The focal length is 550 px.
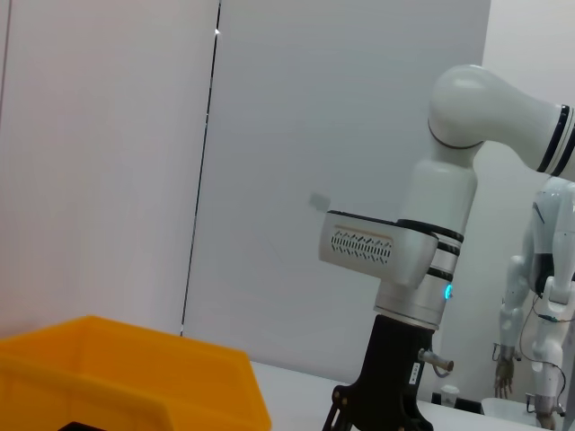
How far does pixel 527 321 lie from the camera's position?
6.940ft

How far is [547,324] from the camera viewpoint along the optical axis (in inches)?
66.59

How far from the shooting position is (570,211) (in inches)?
67.90

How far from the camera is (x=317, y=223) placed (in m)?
0.827

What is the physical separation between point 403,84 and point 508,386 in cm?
180.9

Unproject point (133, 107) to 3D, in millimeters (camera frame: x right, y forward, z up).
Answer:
(-182, 675, 136)

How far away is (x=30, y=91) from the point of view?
519mm

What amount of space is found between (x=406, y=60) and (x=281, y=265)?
1.157 ft

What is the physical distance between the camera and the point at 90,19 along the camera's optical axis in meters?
0.583

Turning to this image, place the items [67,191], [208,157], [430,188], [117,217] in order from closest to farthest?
[430,188]
[67,191]
[117,217]
[208,157]

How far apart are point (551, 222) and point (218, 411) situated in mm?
1736

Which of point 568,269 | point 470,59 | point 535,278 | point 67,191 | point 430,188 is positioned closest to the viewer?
point 430,188

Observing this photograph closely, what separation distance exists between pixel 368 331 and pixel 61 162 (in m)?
0.486

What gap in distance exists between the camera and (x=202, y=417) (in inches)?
20.36

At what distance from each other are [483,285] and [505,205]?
377mm

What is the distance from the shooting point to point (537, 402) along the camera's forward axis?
1677mm

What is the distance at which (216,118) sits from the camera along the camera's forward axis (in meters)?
0.861

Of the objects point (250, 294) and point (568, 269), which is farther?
point (568, 269)

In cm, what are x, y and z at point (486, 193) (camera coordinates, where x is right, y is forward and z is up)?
(92.5, 248.4, 11.1)

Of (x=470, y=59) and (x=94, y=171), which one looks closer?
(x=94, y=171)

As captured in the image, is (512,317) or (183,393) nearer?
(183,393)

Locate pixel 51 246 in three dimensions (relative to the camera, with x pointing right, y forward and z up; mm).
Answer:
(-239, 574, -30)

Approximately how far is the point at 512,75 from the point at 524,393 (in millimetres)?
1378
